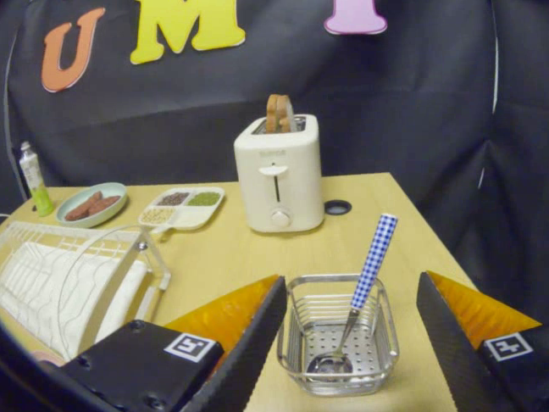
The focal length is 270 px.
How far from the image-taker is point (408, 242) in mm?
370

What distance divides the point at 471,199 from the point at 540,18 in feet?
2.301

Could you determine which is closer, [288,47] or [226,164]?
[288,47]

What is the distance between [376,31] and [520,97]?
0.435 metres

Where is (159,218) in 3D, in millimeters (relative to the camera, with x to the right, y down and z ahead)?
(-226, 33, 497)

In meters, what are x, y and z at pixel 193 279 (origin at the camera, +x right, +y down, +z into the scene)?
(-0.119, 0.117, 0.360)

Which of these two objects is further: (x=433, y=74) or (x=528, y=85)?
(x=433, y=74)

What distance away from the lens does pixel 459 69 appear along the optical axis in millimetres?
522

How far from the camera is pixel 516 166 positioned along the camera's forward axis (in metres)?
0.498

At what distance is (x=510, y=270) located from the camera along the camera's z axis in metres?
0.552

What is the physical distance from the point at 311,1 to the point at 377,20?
0.602ft

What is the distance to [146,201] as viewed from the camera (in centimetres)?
62.3

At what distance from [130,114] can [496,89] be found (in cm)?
106.9

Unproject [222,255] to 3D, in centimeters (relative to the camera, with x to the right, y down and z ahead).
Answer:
(-8.2, 8.6, 40.7)

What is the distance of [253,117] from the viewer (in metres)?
0.660

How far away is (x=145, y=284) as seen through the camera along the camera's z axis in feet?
1.115

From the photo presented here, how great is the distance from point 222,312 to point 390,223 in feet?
0.385

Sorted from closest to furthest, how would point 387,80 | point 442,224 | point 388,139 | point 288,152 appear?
point 288,152, point 387,80, point 388,139, point 442,224

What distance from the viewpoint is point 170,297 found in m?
0.324

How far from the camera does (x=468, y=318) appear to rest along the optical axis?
82 mm

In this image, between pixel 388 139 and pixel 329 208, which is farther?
pixel 388 139

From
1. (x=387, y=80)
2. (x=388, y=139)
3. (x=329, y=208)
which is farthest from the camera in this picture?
(x=388, y=139)

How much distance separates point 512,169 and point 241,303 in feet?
2.518
